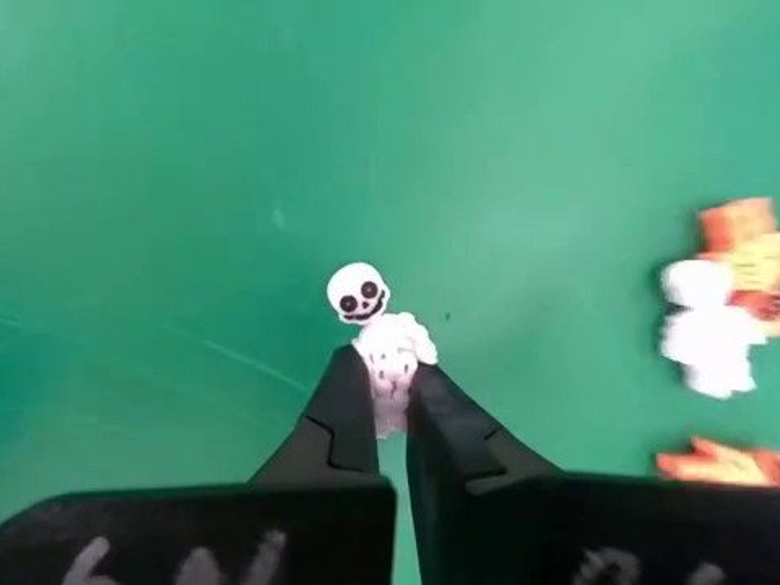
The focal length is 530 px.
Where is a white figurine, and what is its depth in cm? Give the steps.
Pixel: (714, 330)
Opposite edges: (712, 395), (716, 264)
Apparent span = sqrt((716 - 712)**2 + (395 - 264)**2) = 131 px
True span ~ 3.6 cm
Distance = focal length * true span / apparent span = 530 * 3.6 / 131 = 14.6 cm
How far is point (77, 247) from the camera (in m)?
0.136
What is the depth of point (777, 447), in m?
0.155
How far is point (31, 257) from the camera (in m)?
0.135
